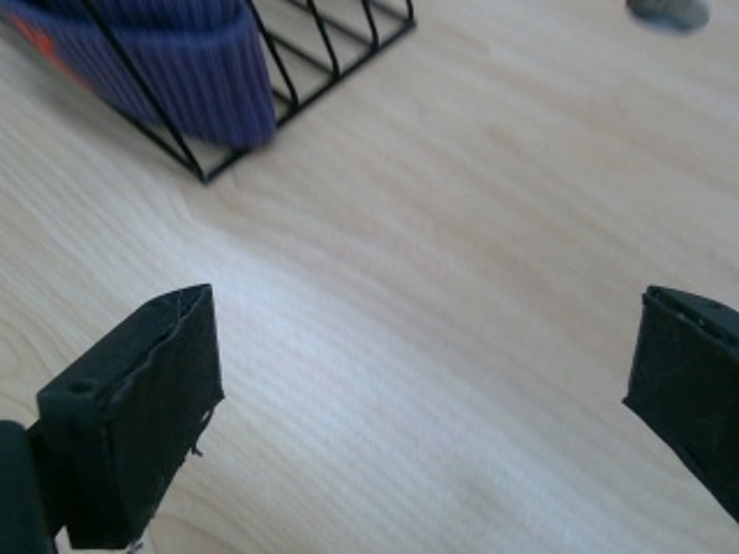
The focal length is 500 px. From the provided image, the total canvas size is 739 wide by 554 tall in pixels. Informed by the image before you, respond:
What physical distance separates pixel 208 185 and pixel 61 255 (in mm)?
71

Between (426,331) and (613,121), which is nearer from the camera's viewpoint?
(426,331)

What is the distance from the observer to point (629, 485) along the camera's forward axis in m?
0.174

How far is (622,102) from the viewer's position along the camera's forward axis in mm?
263

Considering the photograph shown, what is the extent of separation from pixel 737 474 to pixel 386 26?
11.31 inches

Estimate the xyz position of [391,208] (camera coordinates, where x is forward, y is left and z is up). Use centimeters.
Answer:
(23.2, -1.0, 3.2)

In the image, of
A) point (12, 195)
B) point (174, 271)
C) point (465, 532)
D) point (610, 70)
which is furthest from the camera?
point (610, 70)

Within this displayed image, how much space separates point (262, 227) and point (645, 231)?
17.4cm

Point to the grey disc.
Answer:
[666,10]

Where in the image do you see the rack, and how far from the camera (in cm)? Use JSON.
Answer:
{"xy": [331, 58], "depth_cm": 27.2}

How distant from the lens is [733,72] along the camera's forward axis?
0.273 m

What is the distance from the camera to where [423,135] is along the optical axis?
25.4cm

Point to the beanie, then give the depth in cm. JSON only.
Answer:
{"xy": [181, 70], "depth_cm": 21.1}

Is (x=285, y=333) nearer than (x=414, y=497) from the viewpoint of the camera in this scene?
No

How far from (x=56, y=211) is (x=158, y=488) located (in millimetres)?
209

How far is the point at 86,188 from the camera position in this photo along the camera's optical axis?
0.242 m

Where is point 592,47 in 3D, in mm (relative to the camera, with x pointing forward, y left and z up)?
(285, -129, 132)

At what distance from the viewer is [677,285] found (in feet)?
0.692

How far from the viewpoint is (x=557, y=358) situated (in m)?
0.197

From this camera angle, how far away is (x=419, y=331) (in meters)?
0.203
